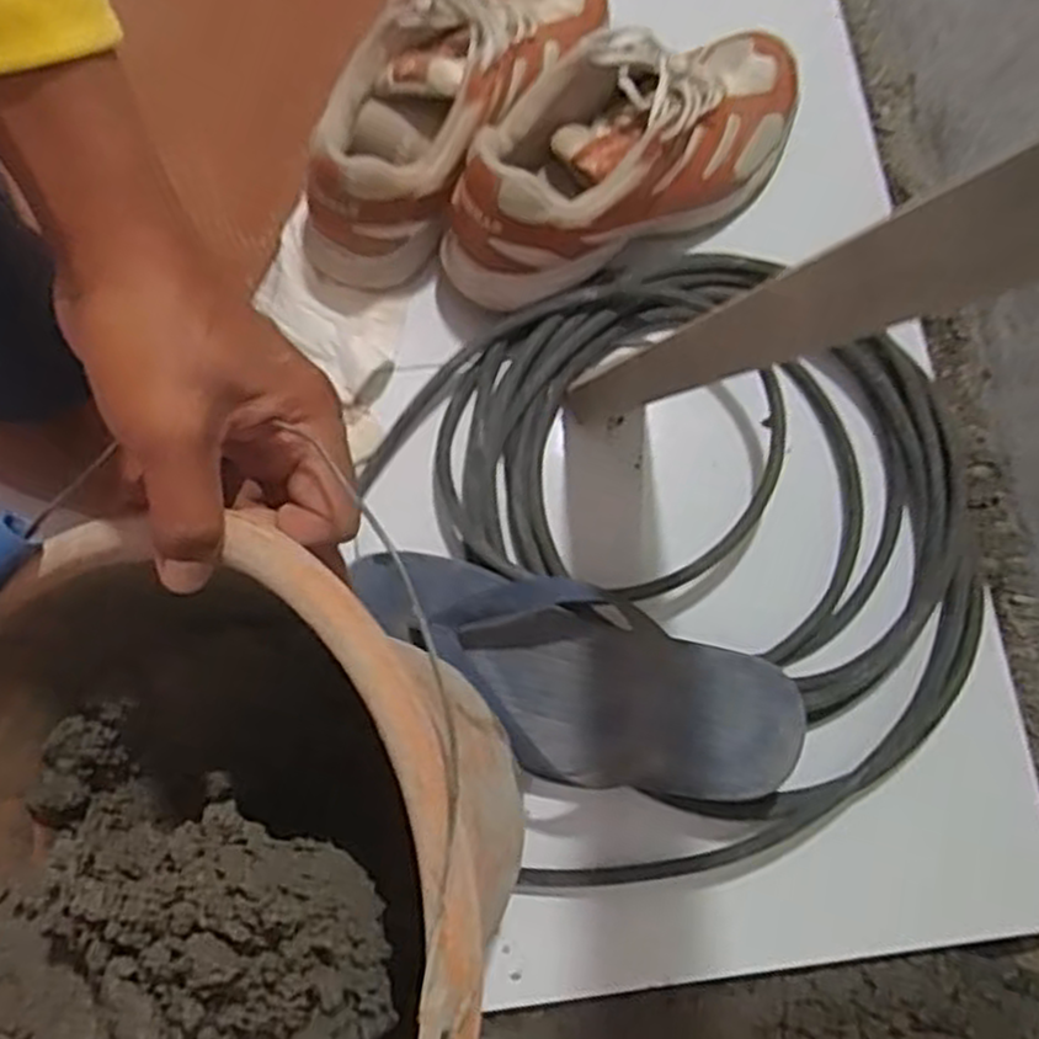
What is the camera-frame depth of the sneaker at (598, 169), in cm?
62.4
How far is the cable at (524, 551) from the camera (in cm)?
59.0
